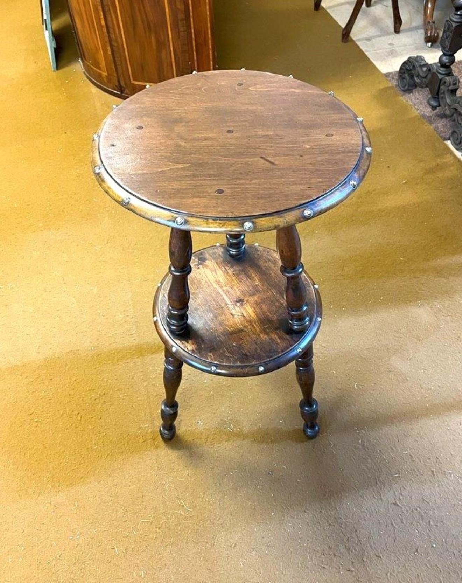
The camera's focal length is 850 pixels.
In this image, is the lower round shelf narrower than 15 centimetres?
No
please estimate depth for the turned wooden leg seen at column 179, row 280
172 centimetres
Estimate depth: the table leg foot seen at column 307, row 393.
195 centimetres
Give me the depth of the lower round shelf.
187 centimetres
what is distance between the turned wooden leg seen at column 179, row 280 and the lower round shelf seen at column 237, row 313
20 centimetres
